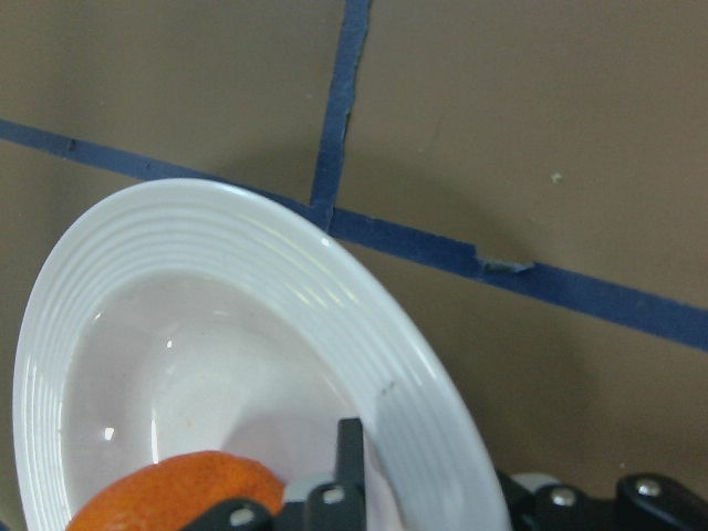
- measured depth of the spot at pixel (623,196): 5.1 in
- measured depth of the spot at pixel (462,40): 5.7 in
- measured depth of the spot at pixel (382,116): 6.3 in
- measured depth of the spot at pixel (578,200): 5.3 in
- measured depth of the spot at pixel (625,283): 5.1 in
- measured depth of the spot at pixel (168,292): 6.8 in
